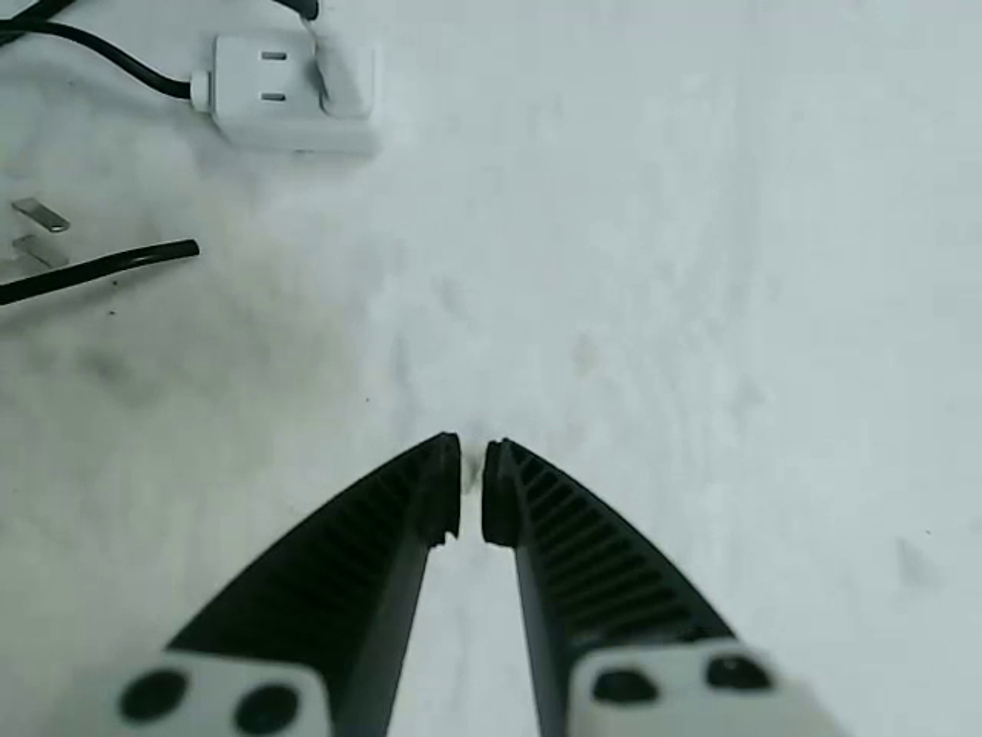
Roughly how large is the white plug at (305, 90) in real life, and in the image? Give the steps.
Physical span: about 5.6 cm
Endpoints: (192, 85), (379, 94)
Span in the image = sqrt((379 - 192)^2 + (94 - 85)^2) = 187 px
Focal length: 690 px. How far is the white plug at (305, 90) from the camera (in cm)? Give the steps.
Depth = focal length * physical span / span in the image = 690 * 5.6 / 187 = 20.7 cm
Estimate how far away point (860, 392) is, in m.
0.216
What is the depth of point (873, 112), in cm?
22.1
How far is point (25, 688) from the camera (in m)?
0.203
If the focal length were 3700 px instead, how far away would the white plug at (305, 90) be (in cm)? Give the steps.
Depth = focal length * physical span / span in the image = 3700 * 5.6 / 187 = 110.8 cm
